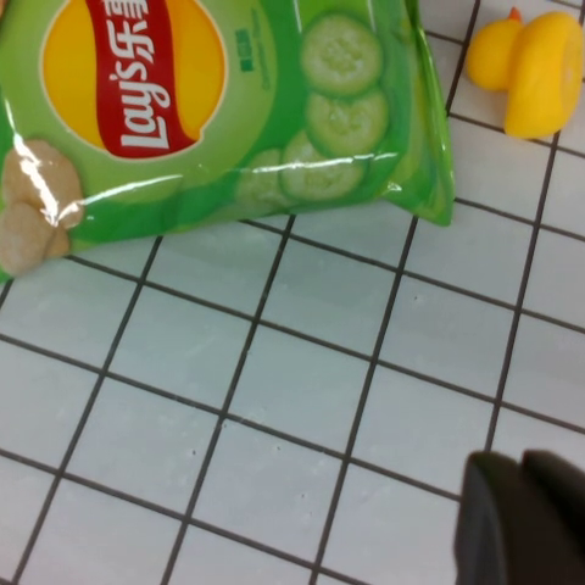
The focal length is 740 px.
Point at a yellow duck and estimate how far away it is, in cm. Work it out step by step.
Pixel: (534, 60)
Endpoints: (520, 136), (528, 23)
Apparent size = √((528 - 520)² + (136 - 23)²) = 113 px
Physical size ≈ 4.5 cm
Depth = focal length · physical size / apparent size = 740 · 4.5 / 113 = 29.5 cm
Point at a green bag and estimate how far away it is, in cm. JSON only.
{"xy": [115, 121], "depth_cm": 25.7}
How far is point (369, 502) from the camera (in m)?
0.27
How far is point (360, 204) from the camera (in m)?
0.31
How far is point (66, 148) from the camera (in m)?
0.26
